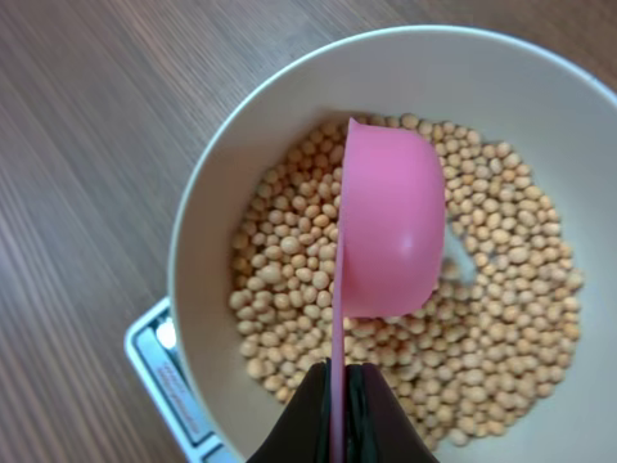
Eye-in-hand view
Input: From the viewpoint of this shot, is the point at x=602, y=106 under 20 cm away?
Output: yes
Input: Guess how far the point at x=577, y=59 is from the lens.
Output: around 23.6 cm
Input: What's the depth of the pink plastic scoop at x=387, y=220 in this frame?
Output: around 12.4 cm
Input: what is distance of the point at x=91, y=441 to the camera
Output: around 24.0 cm
Input: Give the depth of the point at x=115, y=362 relative to the camera.
Output: around 24.7 cm
